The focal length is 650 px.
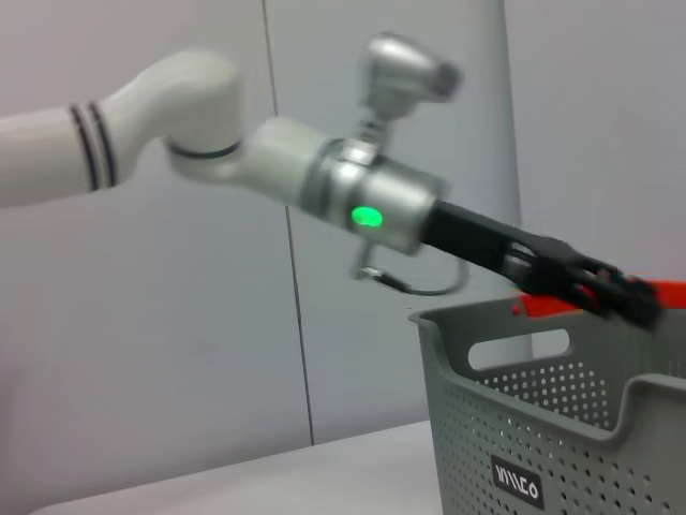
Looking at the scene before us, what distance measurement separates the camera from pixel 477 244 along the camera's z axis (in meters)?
0.505

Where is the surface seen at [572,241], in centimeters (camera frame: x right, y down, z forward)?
(28.5, -2.4, 83.4)

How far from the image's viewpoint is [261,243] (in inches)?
33.38

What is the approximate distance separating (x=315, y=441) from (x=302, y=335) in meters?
0.146

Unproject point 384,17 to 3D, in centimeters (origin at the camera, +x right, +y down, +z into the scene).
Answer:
(4.7, -32.6, 87.7)

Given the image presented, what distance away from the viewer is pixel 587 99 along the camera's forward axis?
0.775 meters

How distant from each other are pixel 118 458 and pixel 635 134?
0.704m

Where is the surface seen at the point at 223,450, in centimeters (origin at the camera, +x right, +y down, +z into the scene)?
(-16.2, 24.3, 83.9)

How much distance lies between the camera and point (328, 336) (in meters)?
0.884

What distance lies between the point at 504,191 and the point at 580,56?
22.7 centimetres

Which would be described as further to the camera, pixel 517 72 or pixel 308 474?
pixel 517 72

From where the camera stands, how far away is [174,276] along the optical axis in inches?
32.06

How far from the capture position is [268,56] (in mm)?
833

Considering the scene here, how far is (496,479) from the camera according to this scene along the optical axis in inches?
17.31

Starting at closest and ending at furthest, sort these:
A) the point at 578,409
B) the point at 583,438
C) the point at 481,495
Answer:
the point at 583,438, the point at 481,495, the point at 578,409

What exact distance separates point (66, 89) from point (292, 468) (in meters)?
0.513

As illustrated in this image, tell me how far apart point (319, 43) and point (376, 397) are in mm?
484

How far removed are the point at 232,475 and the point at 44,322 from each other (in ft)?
0.929

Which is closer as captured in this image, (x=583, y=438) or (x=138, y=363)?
(x=583, y=438)

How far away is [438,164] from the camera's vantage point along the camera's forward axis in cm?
91.8

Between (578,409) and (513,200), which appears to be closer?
(578,409)

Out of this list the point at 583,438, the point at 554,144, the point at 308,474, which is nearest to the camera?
the point at 583,438

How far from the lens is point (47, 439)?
0.769m
